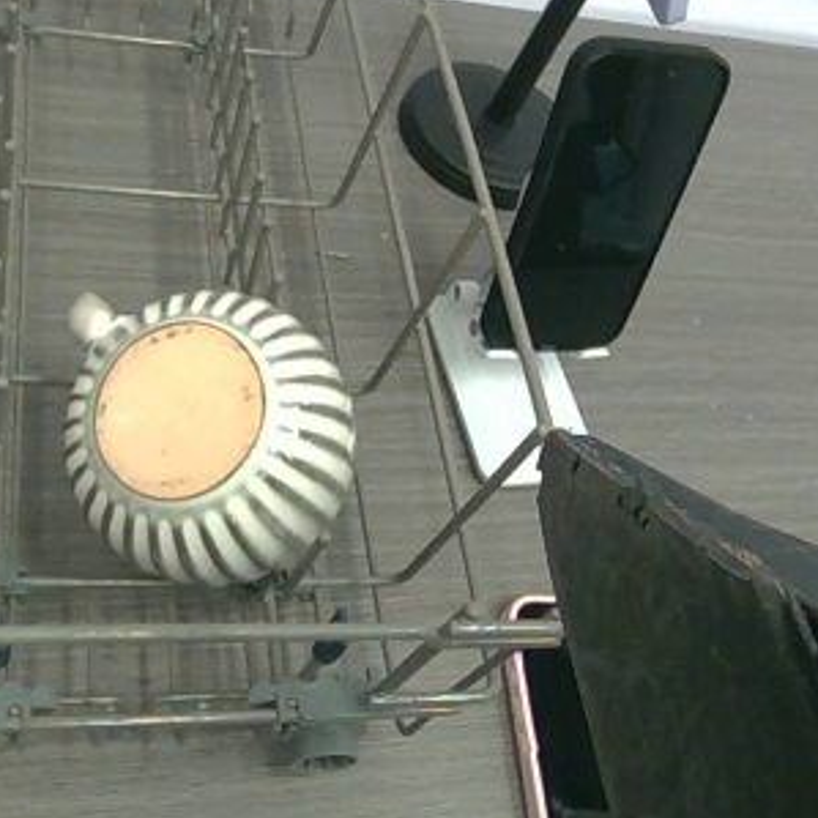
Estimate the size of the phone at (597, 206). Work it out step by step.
True size ≈ 14.9 cm
Opposite edges: (545, 346), (660, 41)
Size in pixels = √((660 - 545)² + (346 - 41)²) = 326 px
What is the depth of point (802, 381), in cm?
60.5
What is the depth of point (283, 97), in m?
0.635
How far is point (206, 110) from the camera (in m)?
0.609
